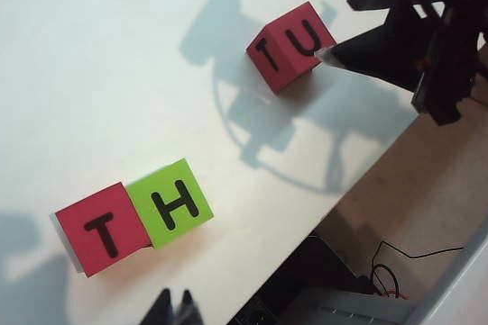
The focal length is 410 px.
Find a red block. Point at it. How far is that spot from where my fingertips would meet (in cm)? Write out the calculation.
Where the fingertips would meet: pixel (175, 306), depth ≈ 9.5 cm
Red block: pixel (282, 49), depth ≈ 35.0 cm
Forward = object depth − fingertip depth = 35.0 − 9.5 = 25.5 cm
Right of the fingertips ≈ 6.7 cm
Down from the fingertips ≈ -11.8 cm
Straight-line distance = √(forward² + right² + down²) = √(25.5² + 6.7² + (-11.8)²) = 28.9 cm
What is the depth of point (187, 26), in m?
0.39
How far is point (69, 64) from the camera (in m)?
0.36
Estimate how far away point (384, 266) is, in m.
1.20
